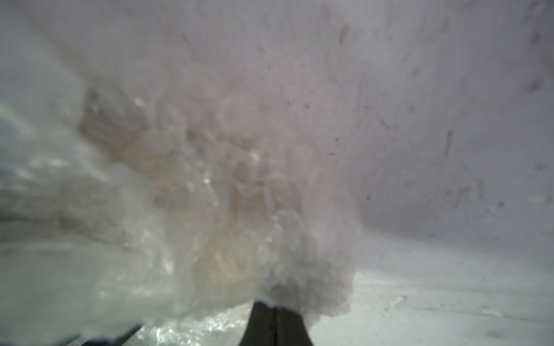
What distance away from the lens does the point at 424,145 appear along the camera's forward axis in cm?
5.6

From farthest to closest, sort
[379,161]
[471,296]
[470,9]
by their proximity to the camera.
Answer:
1. [471,296]
2. [379,161]
3. [470,9]

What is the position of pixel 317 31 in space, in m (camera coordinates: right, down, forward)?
(0.010, -0.032, 0.048)

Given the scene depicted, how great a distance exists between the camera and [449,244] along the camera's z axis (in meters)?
0.072

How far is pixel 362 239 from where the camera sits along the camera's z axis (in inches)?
3.20

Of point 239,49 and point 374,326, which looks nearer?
point 239,49

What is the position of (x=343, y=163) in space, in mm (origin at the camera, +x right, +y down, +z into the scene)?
(22, -3, 65)

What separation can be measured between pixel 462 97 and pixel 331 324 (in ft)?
0.440

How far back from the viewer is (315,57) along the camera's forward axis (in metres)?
0.051

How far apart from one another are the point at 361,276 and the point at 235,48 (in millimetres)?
102

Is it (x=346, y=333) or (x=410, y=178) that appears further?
(x=346, y=333)

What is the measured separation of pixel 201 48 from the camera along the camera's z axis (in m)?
0.057

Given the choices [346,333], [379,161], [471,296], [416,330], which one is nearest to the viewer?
[379,161]

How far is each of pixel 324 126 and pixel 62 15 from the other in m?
0.091

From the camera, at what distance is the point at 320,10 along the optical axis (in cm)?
4.6

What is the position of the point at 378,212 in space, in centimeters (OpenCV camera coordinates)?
(3.7, 1.3, 7.2)

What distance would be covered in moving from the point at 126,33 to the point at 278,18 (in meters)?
0.049

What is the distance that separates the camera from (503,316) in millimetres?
85

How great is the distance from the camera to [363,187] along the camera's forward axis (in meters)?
0.068

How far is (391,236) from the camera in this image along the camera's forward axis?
0.251 feet

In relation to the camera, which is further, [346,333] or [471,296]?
[346,333]

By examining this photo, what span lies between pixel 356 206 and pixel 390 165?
1.9 cm
